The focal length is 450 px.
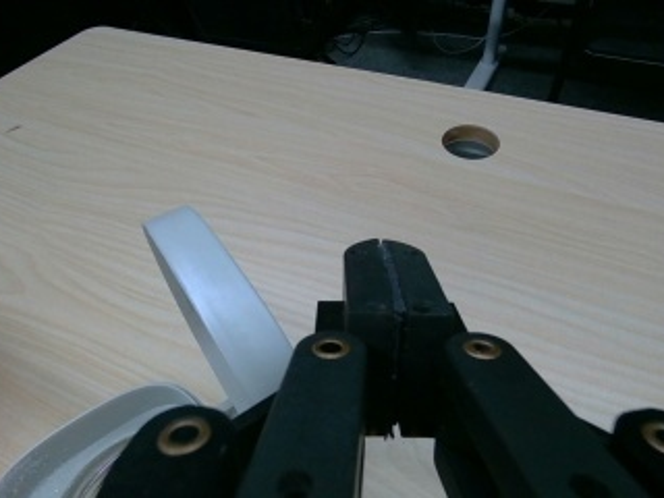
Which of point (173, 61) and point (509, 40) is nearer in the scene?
point (173, 61)

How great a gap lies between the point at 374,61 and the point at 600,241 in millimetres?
1549

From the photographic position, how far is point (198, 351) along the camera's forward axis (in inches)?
11.20

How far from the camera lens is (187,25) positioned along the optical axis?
4.808 feet

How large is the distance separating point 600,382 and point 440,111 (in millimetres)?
277

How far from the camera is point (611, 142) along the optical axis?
37.8cm

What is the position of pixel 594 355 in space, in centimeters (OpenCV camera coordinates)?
(15.4, 6.3, 25.9)

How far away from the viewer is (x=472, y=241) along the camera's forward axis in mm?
322

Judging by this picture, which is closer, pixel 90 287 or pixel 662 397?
pixel 662 397

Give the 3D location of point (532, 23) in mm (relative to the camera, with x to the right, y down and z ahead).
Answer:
(763, -858, 1689)

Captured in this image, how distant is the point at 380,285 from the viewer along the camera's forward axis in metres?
0.09

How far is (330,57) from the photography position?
68.34 inches

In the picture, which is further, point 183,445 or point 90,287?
point 90,287

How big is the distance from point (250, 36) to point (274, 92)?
123.0 centimetres

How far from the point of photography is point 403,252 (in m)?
0.11

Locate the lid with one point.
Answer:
[214, 301]

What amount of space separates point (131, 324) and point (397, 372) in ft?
0.87

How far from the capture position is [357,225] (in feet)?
1.12
